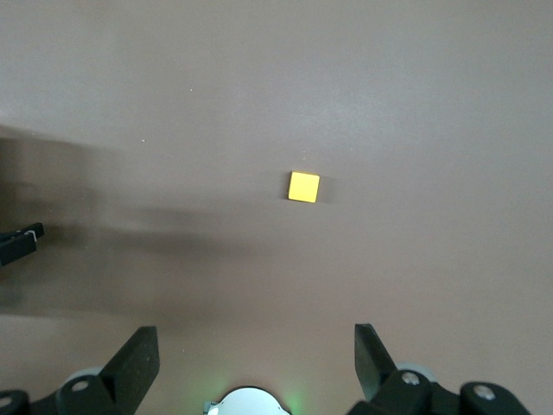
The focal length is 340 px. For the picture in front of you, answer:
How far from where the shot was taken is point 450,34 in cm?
60.2

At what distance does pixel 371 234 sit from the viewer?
2.210ft

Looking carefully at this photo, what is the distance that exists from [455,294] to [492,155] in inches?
11.38

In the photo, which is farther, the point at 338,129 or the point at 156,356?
the point at 338,129

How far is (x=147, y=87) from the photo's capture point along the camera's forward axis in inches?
25.06

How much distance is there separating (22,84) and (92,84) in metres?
0.14

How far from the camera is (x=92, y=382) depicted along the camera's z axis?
106 millimetres

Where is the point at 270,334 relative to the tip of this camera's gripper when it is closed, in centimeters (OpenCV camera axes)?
(-0.6, 21.1, 55.7)

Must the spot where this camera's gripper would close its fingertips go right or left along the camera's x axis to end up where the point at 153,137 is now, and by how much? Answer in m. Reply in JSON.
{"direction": "left", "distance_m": 0.235}

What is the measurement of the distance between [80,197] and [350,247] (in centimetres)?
56.0

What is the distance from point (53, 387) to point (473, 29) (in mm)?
1152

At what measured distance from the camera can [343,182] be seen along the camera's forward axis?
0.66 m

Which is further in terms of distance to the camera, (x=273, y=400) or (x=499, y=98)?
(x=273, y=400)

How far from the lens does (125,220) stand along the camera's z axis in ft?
2.25

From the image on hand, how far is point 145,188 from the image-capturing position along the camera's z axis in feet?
2.21

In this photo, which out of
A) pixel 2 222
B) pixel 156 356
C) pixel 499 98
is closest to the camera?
pixel 156 356

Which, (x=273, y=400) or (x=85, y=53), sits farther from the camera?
(x=273, y=400)

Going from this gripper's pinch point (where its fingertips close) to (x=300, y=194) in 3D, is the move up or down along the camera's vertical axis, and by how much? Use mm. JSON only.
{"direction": "up", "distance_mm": 87}

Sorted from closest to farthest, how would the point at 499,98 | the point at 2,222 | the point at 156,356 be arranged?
1. the point at 156,356
2. the point at 499,98
3. the point at 2,222

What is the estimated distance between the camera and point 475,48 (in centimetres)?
60.5

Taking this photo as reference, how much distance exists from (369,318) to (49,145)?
0.74 meters

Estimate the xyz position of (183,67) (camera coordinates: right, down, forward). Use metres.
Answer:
(-0.179, -0.268, 0.628)

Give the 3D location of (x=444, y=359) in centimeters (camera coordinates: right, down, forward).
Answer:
(35.9, 32.5, 71.7)

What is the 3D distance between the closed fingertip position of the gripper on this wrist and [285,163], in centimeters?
51.3

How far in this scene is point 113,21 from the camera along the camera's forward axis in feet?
2.02

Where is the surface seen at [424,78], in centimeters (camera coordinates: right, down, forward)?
(27.1, -24.3, 61.7)

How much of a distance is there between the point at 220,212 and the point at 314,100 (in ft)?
0.93
